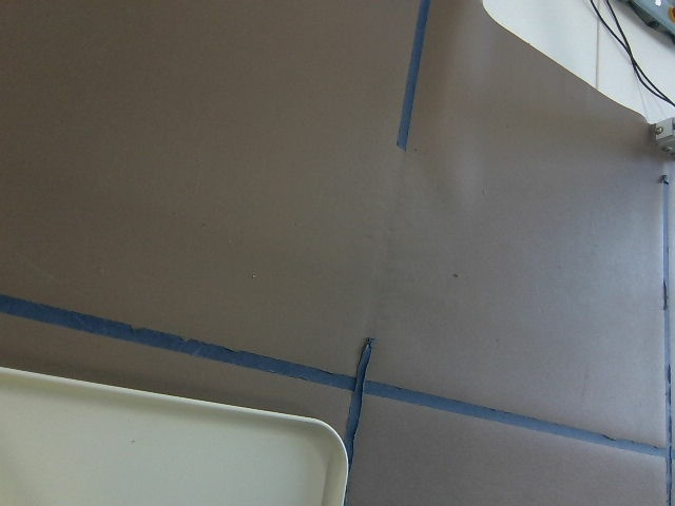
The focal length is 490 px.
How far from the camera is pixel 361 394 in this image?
371 mm

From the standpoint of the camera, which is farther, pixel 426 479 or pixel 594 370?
pixel 594 370

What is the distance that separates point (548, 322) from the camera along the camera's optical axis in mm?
481

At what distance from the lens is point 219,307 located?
1.088 ft

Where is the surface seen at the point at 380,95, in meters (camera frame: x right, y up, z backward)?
(0.037, 0.141, -0.430)

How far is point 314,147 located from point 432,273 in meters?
0.15

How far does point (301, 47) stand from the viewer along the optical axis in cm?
40.0

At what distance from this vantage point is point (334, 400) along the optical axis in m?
0.36

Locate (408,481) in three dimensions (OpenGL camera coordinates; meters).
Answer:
(0.054, -0.173, -0.377)

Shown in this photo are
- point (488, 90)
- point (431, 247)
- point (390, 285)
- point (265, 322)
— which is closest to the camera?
point (265, 322)

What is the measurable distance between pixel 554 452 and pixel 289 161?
1.169ft

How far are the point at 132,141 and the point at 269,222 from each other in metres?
0.11

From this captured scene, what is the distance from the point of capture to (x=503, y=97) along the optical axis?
507 millimetres

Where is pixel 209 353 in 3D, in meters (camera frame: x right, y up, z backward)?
(-0.085, -0.065, -0.323)

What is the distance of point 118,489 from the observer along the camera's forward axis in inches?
11.14

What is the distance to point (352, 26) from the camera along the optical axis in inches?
16.90

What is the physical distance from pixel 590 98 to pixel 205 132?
1.533 ft

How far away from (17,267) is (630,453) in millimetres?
569

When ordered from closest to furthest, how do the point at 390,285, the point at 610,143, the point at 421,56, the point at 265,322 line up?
the point at 265,322, the point at 390,285, the point at 421,56, the point at 610,143

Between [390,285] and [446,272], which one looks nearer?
[390,285]

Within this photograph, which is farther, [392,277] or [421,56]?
[421,56]

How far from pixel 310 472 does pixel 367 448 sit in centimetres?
5.0

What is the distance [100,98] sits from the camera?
0.32 m
